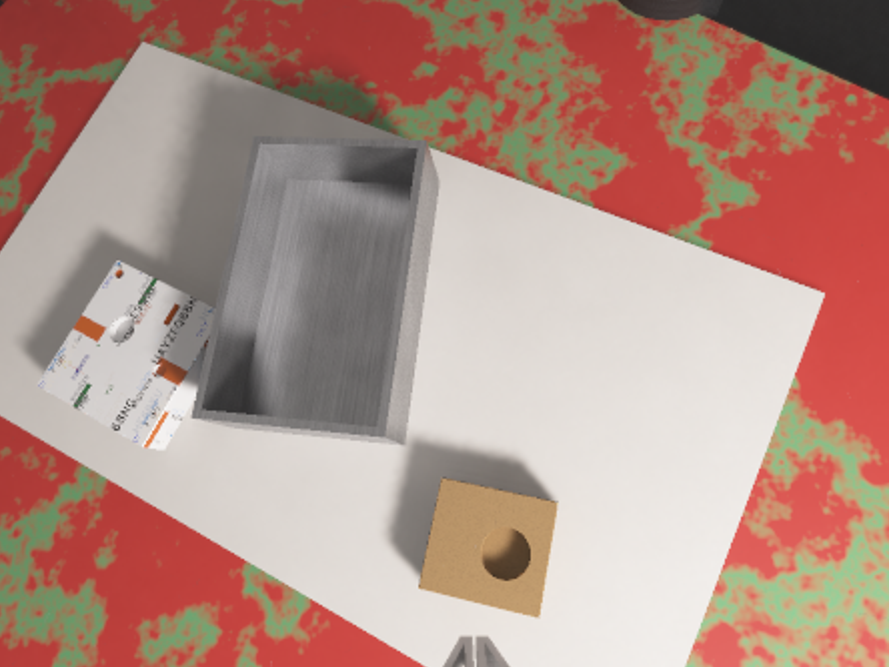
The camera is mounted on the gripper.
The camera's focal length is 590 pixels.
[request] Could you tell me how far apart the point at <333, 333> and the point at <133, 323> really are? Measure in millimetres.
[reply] 139
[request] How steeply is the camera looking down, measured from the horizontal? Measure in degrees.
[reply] 72
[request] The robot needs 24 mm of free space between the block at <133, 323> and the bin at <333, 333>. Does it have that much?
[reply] No
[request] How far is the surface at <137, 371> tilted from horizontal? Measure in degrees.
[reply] 0
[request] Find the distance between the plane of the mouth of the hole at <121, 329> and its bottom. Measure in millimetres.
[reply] 6
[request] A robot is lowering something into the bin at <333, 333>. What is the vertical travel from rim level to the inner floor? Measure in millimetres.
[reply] 45
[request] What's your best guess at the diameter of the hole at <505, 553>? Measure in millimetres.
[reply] 28
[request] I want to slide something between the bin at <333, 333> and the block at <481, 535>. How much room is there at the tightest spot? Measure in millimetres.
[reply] 34
